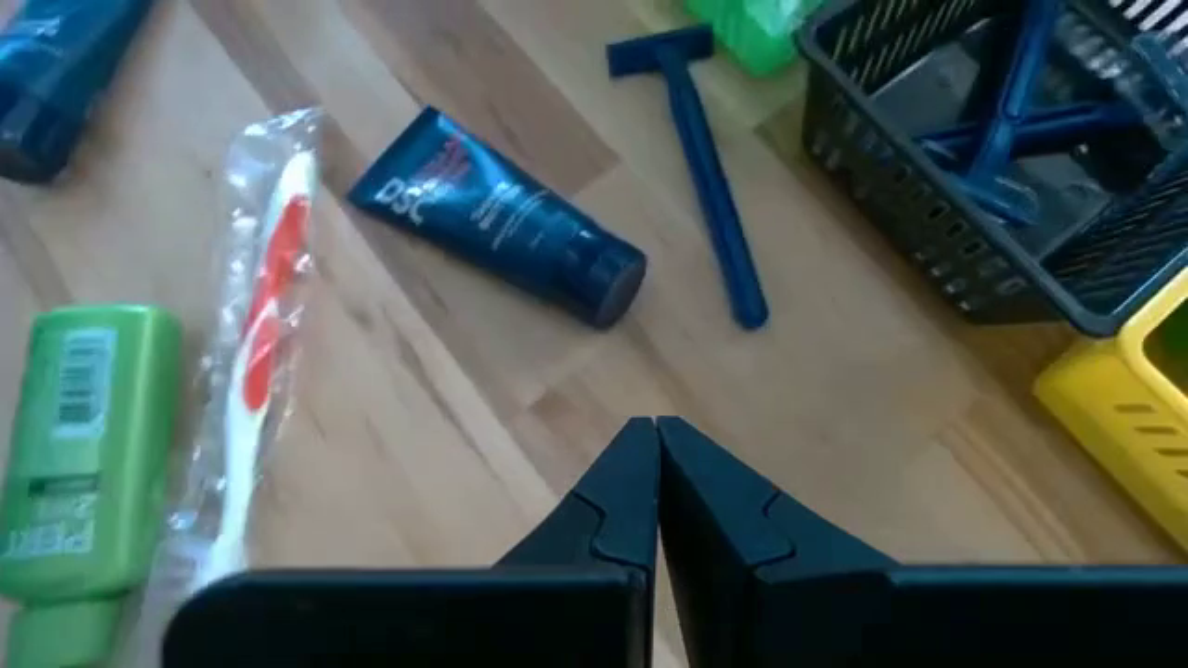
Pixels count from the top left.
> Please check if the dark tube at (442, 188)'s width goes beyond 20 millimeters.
yep
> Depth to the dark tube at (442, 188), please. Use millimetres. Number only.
196
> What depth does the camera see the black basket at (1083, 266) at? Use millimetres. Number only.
179
